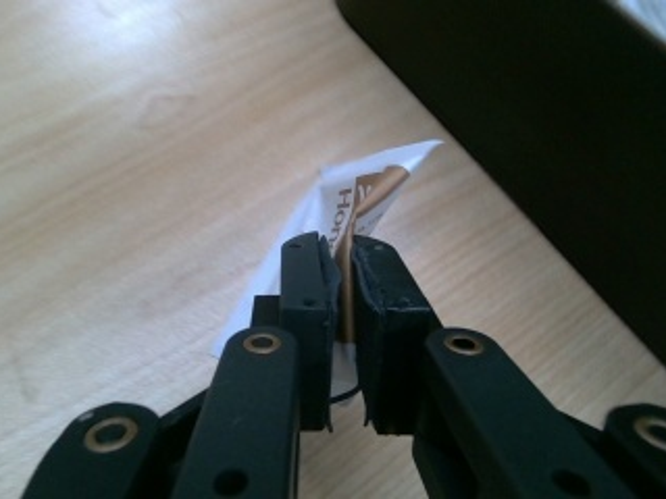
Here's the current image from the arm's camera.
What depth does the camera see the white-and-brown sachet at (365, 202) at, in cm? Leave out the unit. 11.1
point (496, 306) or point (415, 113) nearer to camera point (496, 306)
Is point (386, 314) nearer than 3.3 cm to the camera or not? No
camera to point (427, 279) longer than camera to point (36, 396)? Yes
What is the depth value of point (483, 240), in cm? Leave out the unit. 14.7
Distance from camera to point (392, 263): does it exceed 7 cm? Yes
